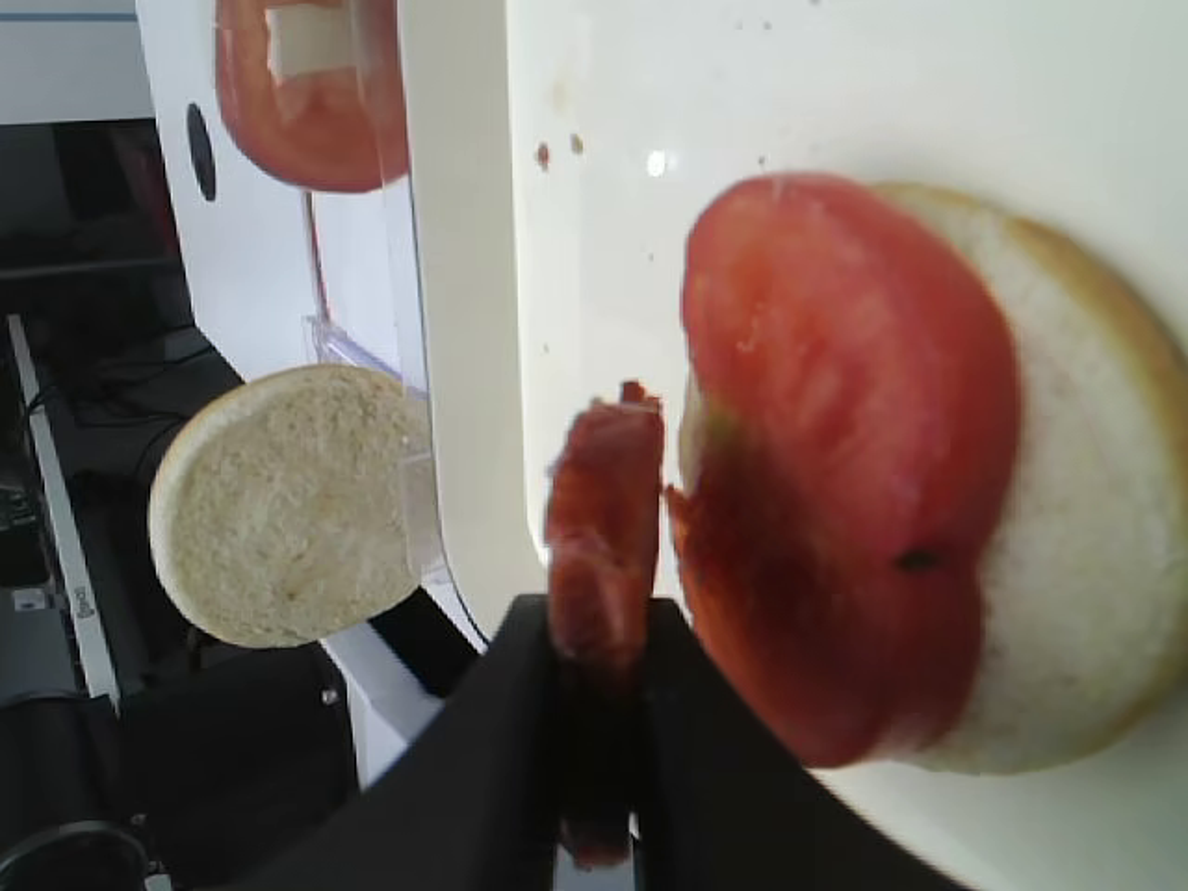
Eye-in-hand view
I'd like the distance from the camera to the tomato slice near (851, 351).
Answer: Close to 4.5 inches.
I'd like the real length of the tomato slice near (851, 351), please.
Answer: Maybe 3.4 inches.
